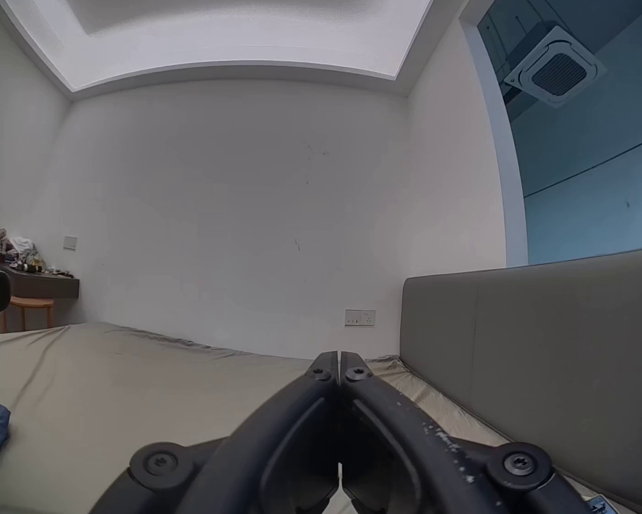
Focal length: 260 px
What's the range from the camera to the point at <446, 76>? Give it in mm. 1050 millimeters
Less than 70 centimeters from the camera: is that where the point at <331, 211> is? no
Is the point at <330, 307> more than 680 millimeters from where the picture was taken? yes
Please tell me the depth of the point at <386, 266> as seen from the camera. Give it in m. 1.517 meters
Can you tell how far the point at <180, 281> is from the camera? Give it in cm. 143.3 centimeters
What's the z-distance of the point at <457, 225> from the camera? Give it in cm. 101.1 centimeters
